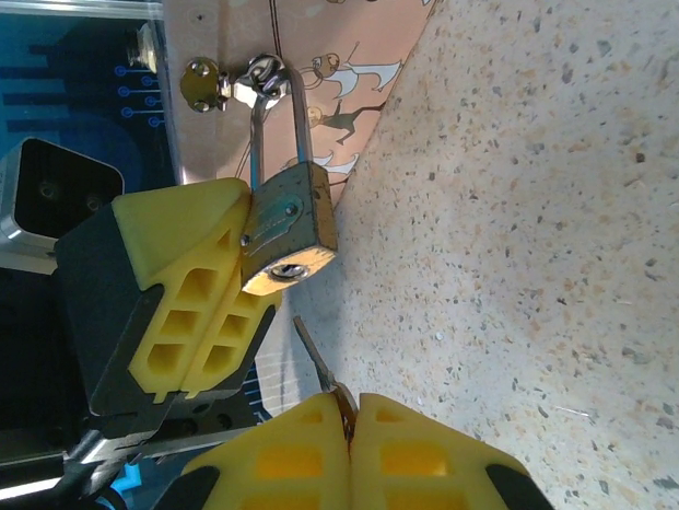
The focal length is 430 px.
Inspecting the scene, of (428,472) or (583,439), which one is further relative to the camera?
(583,439)

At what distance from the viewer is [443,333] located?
167 mm

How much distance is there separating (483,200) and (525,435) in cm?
7.5

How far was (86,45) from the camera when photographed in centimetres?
71.9

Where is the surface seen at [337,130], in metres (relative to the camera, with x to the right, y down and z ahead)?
(-0.001, -0.054, 0.187)

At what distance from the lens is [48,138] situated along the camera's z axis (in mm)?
680

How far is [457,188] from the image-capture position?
0.146 m

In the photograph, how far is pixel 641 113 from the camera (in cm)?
8.7

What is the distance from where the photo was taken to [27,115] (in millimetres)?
674

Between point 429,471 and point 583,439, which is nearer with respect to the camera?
point 429,471

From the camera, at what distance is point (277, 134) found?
166mm

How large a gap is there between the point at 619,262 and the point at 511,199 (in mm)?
36

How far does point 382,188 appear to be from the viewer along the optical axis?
0.196 m

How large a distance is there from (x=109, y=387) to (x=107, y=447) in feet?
0.073

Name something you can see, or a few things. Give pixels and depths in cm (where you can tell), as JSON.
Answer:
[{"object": "padlock", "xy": [287, 229], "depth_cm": 10.5}, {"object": "key", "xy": [311, 352]}]

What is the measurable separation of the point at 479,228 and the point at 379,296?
0.283 ft

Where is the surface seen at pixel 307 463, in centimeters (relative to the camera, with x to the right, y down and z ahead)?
(-0.5, 3.6, 7.2)

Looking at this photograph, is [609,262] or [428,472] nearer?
[428,472]
